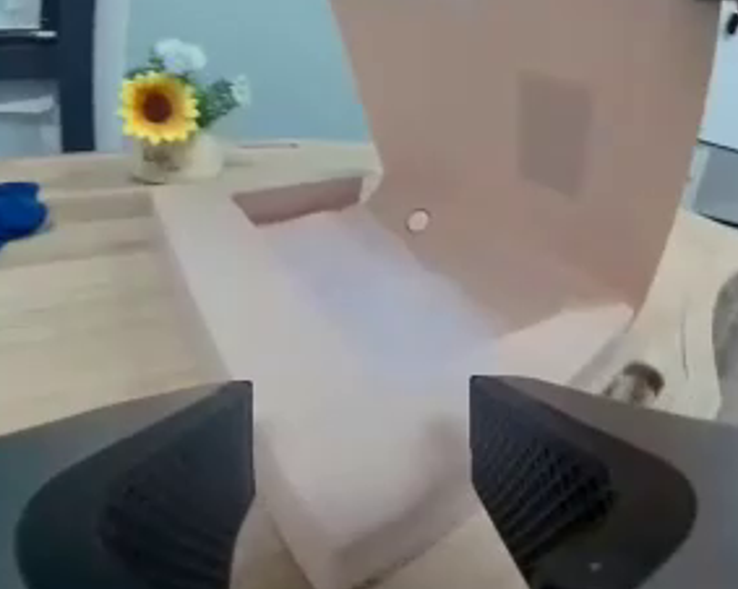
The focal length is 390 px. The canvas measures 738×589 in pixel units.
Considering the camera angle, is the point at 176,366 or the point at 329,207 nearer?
the point at 176,366

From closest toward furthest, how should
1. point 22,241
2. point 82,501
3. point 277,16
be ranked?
point 82,501
point 22,241
point 277,16

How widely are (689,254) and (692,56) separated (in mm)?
456

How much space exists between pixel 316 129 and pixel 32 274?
98.1 centimetres

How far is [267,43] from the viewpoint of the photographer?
0.885 m

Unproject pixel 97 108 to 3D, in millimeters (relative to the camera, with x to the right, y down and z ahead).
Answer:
(-673, -418, 768)

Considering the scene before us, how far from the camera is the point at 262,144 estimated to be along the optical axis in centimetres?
69.7

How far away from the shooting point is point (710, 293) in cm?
39.1

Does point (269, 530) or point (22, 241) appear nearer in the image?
point (269, 530)

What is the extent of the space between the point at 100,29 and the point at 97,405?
0.929 meters

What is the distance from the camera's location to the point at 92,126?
0.718 meters

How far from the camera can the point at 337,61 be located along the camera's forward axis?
1014mm

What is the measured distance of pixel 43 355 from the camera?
0.714 feet

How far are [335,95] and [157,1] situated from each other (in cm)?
57.0

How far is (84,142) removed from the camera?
2.384 feet

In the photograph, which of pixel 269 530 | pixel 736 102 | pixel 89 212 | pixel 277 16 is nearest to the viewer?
pixel 269 530

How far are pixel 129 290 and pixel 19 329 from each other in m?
0.087

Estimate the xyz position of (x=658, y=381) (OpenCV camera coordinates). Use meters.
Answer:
(0.221, 0.079, 0.272)

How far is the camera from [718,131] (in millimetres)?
1566

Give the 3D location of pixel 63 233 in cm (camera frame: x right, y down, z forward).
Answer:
(-30.5, -4.5, 33.4)

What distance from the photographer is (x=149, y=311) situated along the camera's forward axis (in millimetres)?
275

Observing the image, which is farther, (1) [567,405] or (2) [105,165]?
(2) [105,165]

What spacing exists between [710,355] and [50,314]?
53.7 cm
